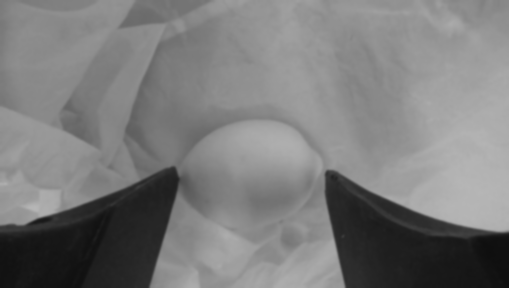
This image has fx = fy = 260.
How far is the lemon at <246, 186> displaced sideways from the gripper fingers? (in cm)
0.2 cm left.
